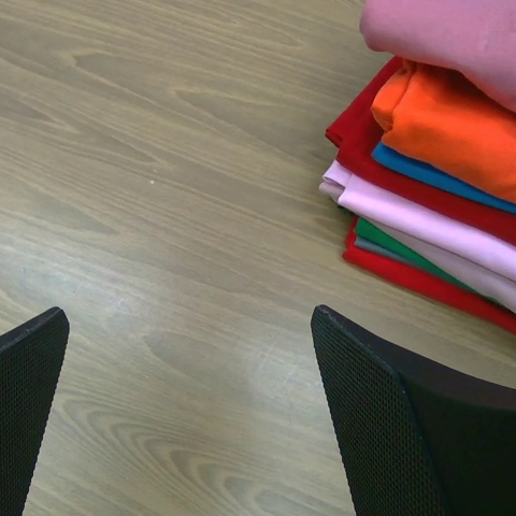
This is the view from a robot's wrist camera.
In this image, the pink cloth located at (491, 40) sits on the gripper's right.
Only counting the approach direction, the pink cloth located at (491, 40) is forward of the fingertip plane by 0.122 m.
